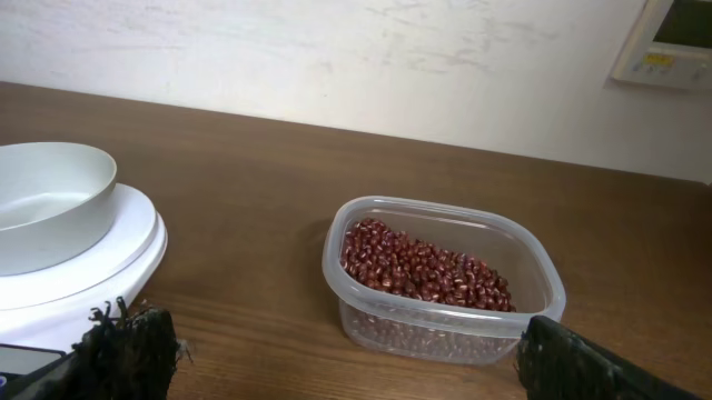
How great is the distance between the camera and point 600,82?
1.730 ft

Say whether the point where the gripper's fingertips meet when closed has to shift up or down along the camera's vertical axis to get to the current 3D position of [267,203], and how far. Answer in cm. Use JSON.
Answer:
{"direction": "up", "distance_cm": 2.9}

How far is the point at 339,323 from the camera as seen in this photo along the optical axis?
0.28 m

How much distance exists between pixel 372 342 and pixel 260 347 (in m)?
0.08

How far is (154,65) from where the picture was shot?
1.942 ft

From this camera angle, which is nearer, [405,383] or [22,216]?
[405,383]

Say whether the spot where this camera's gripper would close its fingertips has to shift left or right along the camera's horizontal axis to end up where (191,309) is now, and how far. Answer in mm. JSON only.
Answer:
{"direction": "left", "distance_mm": 124}

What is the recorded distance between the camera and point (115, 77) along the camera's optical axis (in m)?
0.61

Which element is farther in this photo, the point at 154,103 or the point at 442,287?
the point at 154,103

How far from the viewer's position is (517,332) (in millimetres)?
213

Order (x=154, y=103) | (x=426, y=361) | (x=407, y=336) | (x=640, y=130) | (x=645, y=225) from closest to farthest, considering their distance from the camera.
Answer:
(x=407, y=336), (x=426, y=361), (x=645, y=225), (x=640, y=130), (x=154, y=103)

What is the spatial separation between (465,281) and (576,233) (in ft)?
0.78

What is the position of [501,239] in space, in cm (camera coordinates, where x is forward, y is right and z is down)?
(29.5, 12.1, 3.3)

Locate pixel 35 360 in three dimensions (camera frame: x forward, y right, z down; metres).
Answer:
(0.210, -0.186, 0.095)

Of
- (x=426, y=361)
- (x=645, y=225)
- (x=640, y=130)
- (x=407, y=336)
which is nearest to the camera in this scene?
(x=407, y=336)

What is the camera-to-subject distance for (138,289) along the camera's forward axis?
271mm

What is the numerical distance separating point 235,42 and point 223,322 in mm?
454

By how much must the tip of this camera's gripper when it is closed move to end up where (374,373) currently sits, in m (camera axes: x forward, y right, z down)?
(0.156, 0.015, 0.087)

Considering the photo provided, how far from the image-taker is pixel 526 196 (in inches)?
19.20

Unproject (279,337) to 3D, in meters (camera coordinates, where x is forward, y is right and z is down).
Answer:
(0.266, -0.054, 0.102)

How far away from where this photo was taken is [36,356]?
8.36 inches

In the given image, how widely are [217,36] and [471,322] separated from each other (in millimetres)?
551

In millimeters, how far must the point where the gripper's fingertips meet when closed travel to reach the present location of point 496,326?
150

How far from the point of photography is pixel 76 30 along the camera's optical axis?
572 millimetres

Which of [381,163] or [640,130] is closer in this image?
[381,163]

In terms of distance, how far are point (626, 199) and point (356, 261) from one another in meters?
0.47

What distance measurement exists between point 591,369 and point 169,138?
1.819ft
